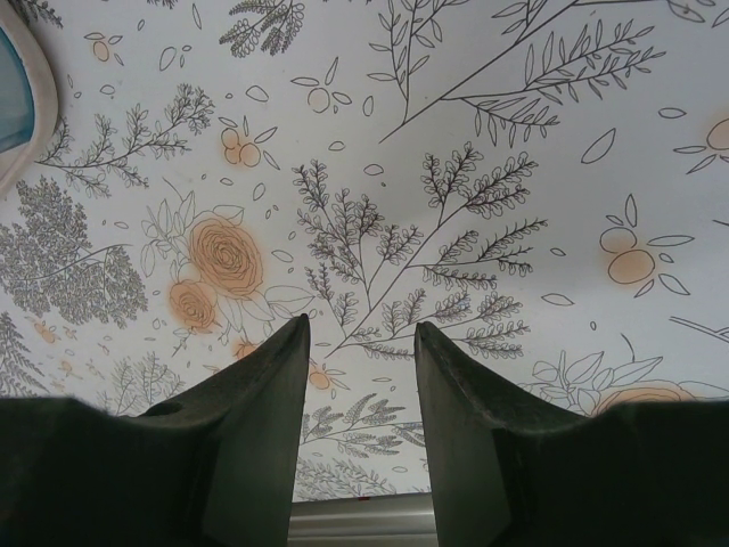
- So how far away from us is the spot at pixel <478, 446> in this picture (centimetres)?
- 6.4 centimetres
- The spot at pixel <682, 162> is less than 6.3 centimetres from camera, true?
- No
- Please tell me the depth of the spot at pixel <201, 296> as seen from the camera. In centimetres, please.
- 21.7 centimetres
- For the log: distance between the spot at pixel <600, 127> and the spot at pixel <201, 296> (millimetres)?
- 181 millimetres
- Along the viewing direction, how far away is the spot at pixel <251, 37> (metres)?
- 0.148 metres
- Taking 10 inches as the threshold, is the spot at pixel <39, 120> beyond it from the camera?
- No
